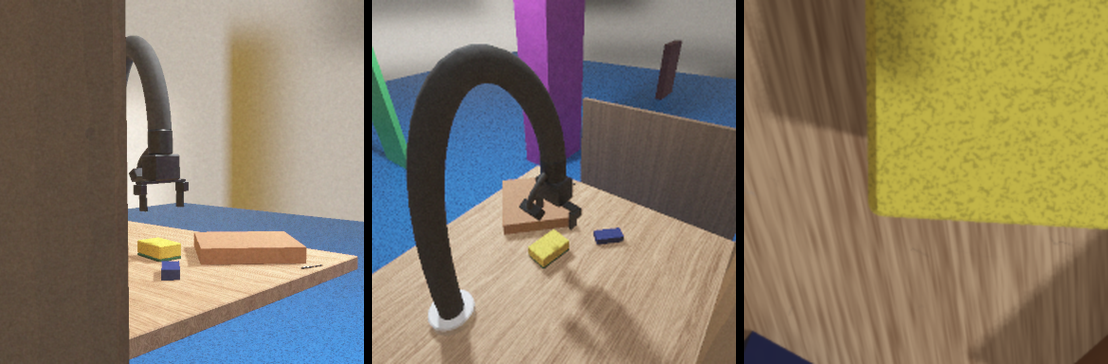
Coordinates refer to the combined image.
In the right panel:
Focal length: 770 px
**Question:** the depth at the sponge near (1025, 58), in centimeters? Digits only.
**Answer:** 13.7

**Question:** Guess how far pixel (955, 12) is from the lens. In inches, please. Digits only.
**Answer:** 5.3

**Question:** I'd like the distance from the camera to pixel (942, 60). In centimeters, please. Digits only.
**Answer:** 13.8

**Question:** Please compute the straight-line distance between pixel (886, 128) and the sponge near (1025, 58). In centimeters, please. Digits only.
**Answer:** 2.9

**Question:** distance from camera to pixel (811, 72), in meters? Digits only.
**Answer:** 0.178

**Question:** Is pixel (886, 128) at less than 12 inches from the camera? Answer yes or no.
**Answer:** Yes.

